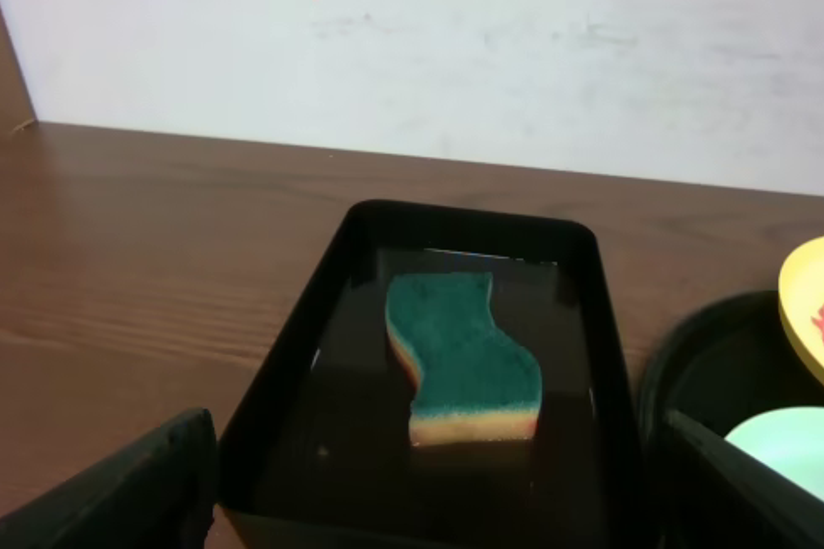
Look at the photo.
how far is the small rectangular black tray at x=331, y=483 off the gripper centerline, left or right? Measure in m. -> Just about 0.050 metres left.
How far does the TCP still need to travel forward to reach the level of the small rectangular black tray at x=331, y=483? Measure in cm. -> 11.8 centimetres or so.
